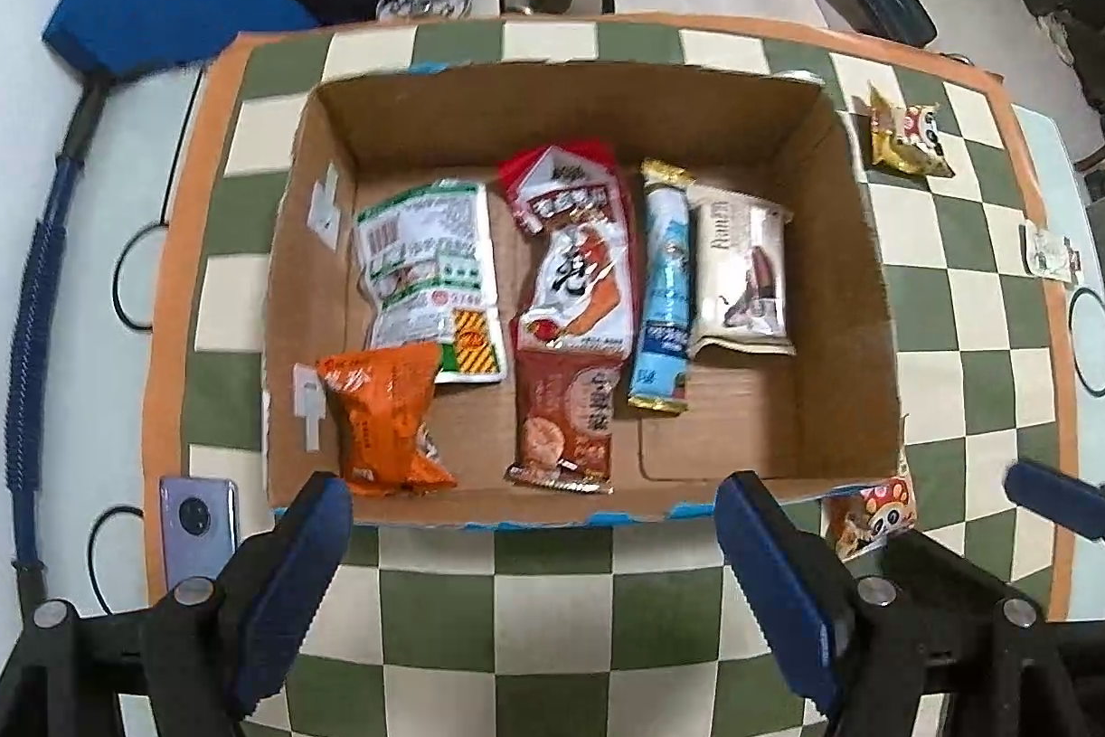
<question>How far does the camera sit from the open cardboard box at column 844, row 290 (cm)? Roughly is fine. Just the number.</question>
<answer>30</answer>
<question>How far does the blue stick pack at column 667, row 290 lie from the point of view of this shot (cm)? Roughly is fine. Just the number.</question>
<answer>35</answer>
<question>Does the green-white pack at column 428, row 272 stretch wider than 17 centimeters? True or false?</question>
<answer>false</answer>
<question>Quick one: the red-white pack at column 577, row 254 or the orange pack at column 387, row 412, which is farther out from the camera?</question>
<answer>red-white pack</answer>
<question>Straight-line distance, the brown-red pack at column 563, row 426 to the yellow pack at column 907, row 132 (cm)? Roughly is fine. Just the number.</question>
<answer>39</answer>
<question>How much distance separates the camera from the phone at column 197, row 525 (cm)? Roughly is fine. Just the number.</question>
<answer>34</answer>
